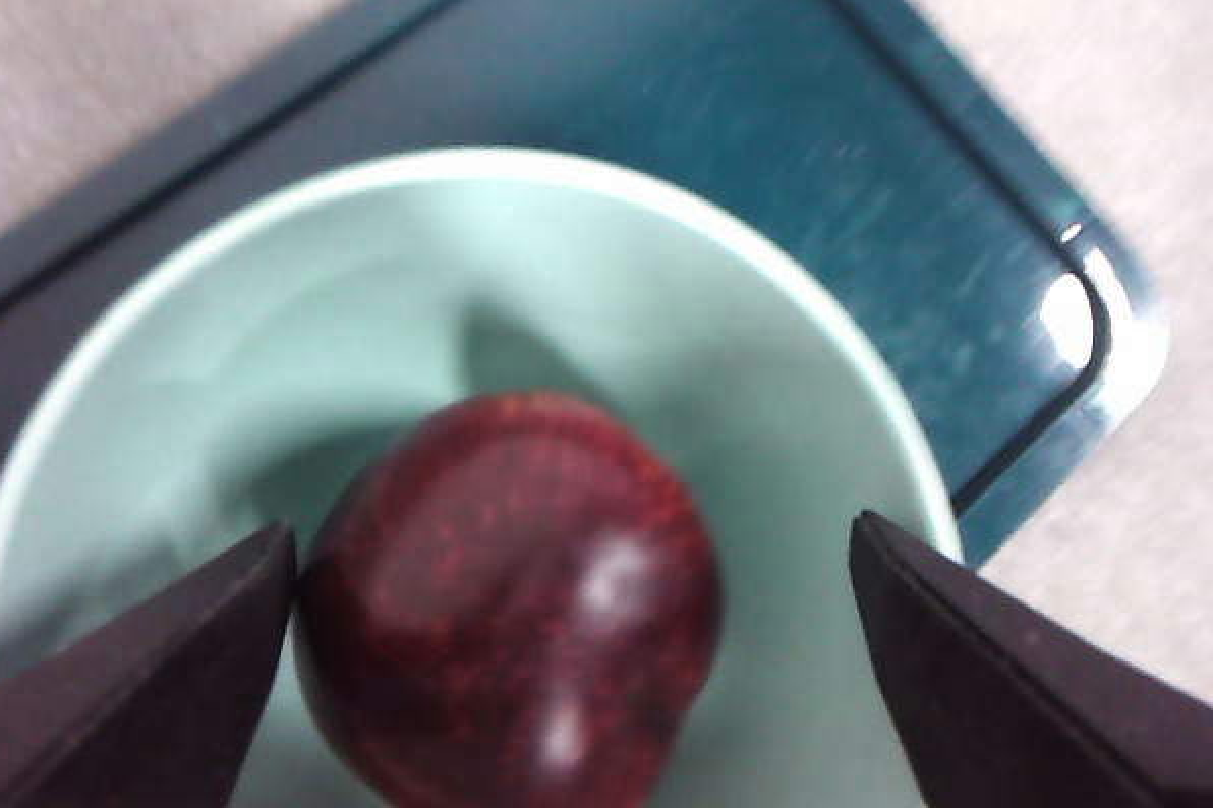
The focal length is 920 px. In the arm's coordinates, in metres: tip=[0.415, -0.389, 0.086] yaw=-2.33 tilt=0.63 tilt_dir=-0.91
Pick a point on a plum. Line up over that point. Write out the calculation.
Plum: at (507, 597)
Going straight down, the gripper lands at: (584, 542)
Offset right in the image ~ -0.010 m
Offset up in the image ~ -0.007 m
Image right, in the arm's axes = (cos(yaw), sin(yaw)) = (cos(-2.33), sin(-2.33)) = (-0.688, -0.725)
Image up, in the arm's axes = (-sin(yaw), cos(yaw)) = (0.725, -0.688)
Move = offset right * image right + offset up * image up = -0.010 * (-0.688, -0.725) + (-0.007) * (0.725, -0.688) = (0.002, 0.012) m
New position = tip + move = (0.415, -0.389) + (0.002, 0.012) = (0.417, -0.377) m
Distance to move = sqrt(0.002**2 + 0.012**2) = 0.012 m
Lined up before the move (within 0.02 m)? 0.012 < 0.02, so yes
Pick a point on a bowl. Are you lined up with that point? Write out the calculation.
Bowl: at (766, 361)
Going straight down, the gripper lands at: (584, 542)
Offset right in the image ~ 0.028 m
Offset up in the image ~ 0.027 m
Image right, in the arm's axes = (cos(yaw), sin(yaw)) = (cos(-2.33), sin(-2.33)) = (-0.688, -0.725)
Image up, in the arm's axes = (-sin(yaw), cos(yaw)) = (0.725, -0.688)
Move = offset right * image right + offset up * image up = 0.028 * (-0.688, -0.725) + 0.027 * (0.725, -0.688) = (0.000, -0.039) m
New position = tip + move = (0.415, -0.389) + (0.000, -0.039) = (0.415, -0.428) m
Distance to move = sqrt(0.000**2 + (-0.039)**2) = 0.039 m
Lined up (within 0.02 m)? 0.039 >= 0.02, so no
